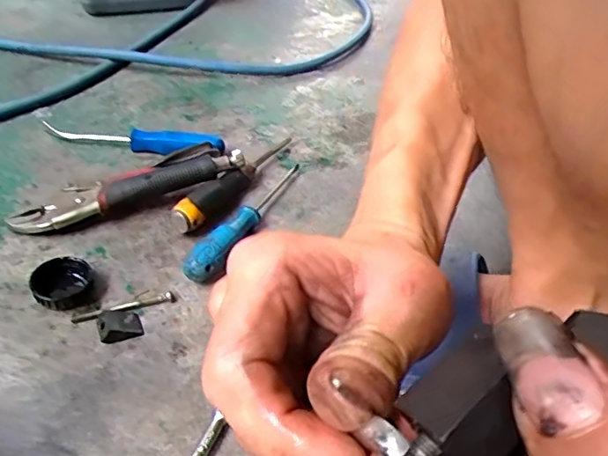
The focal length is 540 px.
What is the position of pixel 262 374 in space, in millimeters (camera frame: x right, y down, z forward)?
(-12, 41, 149)

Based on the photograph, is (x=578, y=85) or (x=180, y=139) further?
(x=180, y=139)

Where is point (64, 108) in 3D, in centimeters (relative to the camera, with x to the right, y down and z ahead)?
(-28.3, -14.1, 63.4)

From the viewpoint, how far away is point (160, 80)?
2.375ft

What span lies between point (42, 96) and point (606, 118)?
623 mm

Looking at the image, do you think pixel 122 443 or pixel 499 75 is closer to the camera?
pixel 499 75

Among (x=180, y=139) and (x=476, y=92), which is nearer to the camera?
(x=476, y=92)

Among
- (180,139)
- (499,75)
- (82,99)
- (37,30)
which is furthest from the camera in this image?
(37,30)

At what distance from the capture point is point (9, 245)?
1.503ft

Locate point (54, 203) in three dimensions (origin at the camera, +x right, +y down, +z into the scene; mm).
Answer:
(-226, -22, 484)

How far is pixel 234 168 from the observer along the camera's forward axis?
53.5cm

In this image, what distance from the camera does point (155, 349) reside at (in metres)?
0.40

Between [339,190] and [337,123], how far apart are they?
0.467ft

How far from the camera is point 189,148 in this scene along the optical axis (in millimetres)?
558

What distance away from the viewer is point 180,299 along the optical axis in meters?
0.44

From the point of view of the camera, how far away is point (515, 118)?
0.24 m

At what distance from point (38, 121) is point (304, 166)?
0.30 meters

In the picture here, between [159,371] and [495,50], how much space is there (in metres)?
0.31

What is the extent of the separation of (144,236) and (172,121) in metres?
0.21

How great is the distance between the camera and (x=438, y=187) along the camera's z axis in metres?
0.26

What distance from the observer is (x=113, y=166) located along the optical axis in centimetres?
56.3

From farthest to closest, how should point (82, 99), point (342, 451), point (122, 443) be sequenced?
point (82, 99) → point (122, 443) → point (342, 451)

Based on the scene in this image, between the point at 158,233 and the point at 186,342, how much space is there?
4.95 inches
